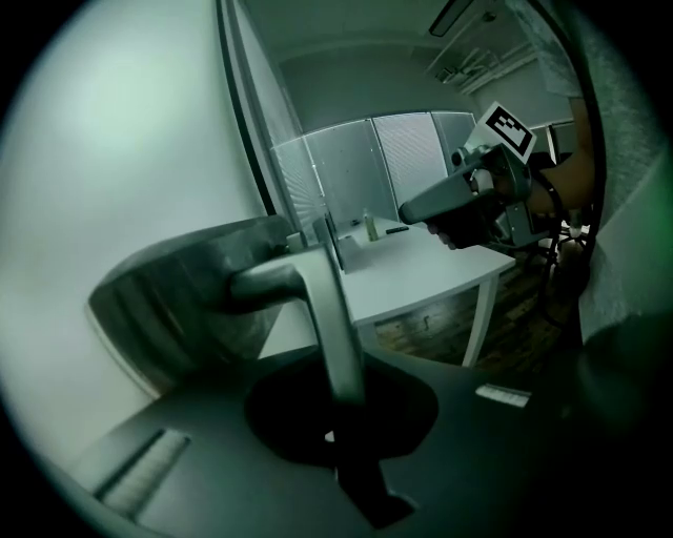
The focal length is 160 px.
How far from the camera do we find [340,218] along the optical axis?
2563mm

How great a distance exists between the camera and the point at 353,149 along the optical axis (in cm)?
218.4

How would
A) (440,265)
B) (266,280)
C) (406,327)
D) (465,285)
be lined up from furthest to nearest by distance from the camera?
(406,327), (440,265), (465,285), (266,280)

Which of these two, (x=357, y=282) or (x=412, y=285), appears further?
(x=357, y=282)

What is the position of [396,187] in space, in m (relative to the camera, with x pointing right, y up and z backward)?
(1.000, 1.291, -2.383)

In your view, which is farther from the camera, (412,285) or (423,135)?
(423,135)

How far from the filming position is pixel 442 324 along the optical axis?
1.047 meters

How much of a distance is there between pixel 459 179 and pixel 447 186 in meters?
0.014

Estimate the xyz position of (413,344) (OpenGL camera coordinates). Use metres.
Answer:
(0.559, -0.573, -1.014)

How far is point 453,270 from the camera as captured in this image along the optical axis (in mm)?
437

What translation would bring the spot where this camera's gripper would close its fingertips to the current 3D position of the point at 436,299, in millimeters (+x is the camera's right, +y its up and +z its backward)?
(275, -45, -289)

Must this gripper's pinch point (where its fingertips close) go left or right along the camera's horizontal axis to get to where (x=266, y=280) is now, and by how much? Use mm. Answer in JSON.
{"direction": "left", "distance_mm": 44}

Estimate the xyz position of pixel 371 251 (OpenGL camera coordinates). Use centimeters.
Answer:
(18.4, 7.2, -81.7)

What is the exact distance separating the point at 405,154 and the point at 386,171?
465mm

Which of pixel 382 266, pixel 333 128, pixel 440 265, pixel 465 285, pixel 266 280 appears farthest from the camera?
pixel 333 128

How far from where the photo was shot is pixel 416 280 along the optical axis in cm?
46.5

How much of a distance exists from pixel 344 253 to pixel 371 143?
2.304 metres

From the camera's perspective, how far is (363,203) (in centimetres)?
248.0

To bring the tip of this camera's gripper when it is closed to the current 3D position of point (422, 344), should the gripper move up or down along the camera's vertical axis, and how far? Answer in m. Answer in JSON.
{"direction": "down", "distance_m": 0.512}

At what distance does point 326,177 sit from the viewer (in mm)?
2334

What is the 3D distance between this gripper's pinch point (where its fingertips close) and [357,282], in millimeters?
466

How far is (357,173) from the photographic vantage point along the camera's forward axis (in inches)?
91.24

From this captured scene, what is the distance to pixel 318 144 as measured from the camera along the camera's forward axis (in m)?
2.150

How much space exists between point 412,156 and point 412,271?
2714mm

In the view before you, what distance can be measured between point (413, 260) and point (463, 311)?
37.08 inches

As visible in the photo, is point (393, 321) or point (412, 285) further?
point (393, 321)

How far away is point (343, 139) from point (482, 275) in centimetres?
270.3
